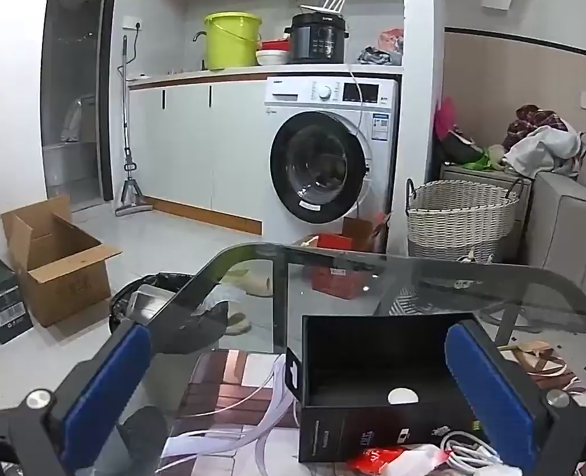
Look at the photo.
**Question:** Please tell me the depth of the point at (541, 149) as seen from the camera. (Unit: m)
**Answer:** Approximately 1.25m

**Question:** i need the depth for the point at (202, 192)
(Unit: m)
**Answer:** Approximately 2.02m

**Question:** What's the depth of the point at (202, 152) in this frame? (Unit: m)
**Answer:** Approximately 1.93m

